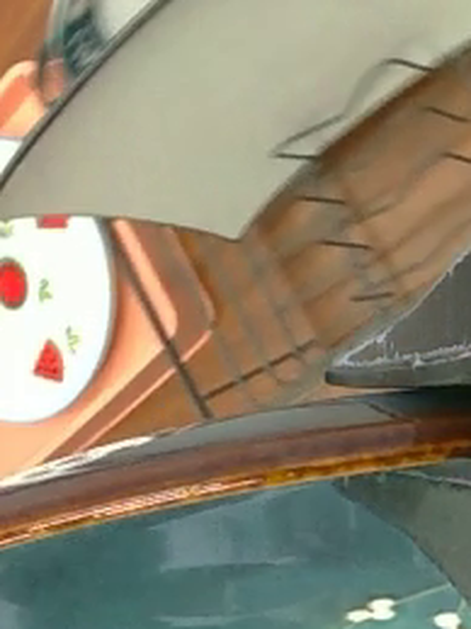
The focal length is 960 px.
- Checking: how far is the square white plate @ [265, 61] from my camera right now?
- 45.7 centimeters
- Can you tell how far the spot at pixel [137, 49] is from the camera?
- 39.8 centimeters
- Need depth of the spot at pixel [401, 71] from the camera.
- 51.8 centimeters
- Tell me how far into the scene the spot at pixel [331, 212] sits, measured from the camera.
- 59.7 centimeters
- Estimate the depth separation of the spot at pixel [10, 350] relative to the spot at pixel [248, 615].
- 49.3 centimeters
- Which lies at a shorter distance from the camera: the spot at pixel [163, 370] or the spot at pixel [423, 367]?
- The spot at pixel [423, 367]
